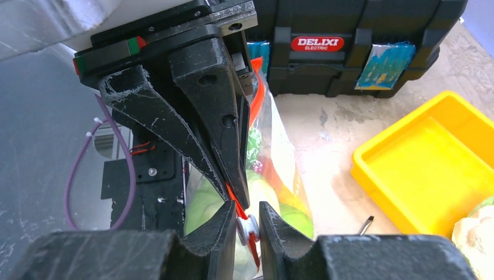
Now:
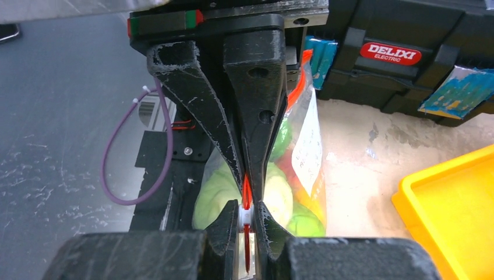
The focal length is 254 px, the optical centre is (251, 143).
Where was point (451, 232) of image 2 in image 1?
[405, 189]
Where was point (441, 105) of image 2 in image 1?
[371, 80]
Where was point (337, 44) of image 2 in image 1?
[268, 44]
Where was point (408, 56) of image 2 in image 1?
[333, 43]
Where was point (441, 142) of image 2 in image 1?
[383, 113]
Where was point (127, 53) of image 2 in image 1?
[69, 89]
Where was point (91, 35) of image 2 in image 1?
[27, 78]
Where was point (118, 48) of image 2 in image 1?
[60, 86]
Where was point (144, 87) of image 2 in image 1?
[96, 119]
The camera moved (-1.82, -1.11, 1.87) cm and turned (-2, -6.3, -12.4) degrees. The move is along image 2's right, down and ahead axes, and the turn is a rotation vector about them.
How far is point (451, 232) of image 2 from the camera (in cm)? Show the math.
In image 1: (405, 189)
Lens distortion: small
Corrected for the turn = (405, 189) rotated by (2, 6.3, 12.4) degrees = (430, 220)
Parallax in x = 430 - 451 = -21 px
Pixels from centre = 430 - 251 = 179 px
Depth = (focal length * move right - pixels from centre * move ahead) / parallax = (254 * (-1.82) - 179 * 1.87) / (-21) = (-462.28 - 334.73) / (-21) = -797.01 / (-21) = 38.0 cm
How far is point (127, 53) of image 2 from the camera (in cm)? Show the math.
In image 1: (69, 89)
Lens distortion: small
Corrected for the turn = (69, 89) rotated by (2, 6.3, 12.4) degrees = (122, 51)
Parallax in x = 122 - 127 = -5 px, too small to triangulate
Estimated depth: about 50.9 cm
